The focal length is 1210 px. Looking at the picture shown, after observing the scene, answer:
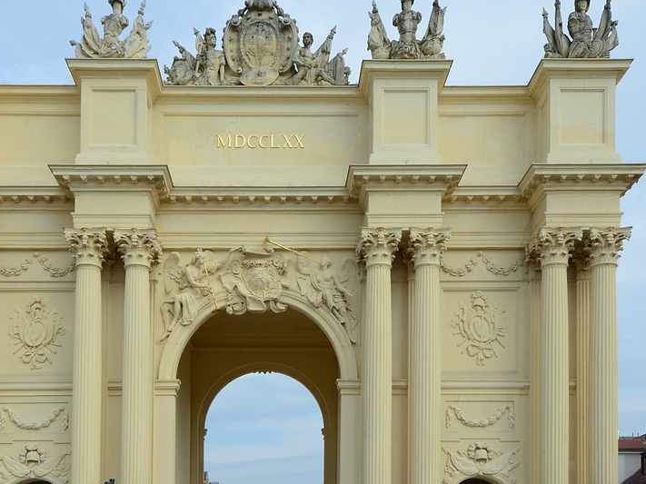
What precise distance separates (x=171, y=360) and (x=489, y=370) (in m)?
7.51

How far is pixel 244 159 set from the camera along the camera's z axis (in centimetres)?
2923

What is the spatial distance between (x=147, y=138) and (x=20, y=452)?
791 cm

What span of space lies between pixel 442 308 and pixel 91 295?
8.23 metres

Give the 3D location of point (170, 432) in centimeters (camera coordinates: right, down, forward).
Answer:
(-356, 445, 2805)

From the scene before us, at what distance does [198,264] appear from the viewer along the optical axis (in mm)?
28571

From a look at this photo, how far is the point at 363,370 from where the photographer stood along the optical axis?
27993 millimetres

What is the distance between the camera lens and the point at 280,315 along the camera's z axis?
32.6 meters

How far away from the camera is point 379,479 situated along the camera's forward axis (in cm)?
2691

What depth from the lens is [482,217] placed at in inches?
1152

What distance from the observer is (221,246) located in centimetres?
2874

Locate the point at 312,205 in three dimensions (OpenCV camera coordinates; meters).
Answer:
(-0.26, -0.86, 28.82)

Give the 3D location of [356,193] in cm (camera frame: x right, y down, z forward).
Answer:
(78, -113, 2840)

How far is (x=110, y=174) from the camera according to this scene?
27.1 metres

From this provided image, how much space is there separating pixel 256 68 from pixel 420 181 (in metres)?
5.12

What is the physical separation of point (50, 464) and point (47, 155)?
7352 mm

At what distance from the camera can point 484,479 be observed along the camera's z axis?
28.4 meters

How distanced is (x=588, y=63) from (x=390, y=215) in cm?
587
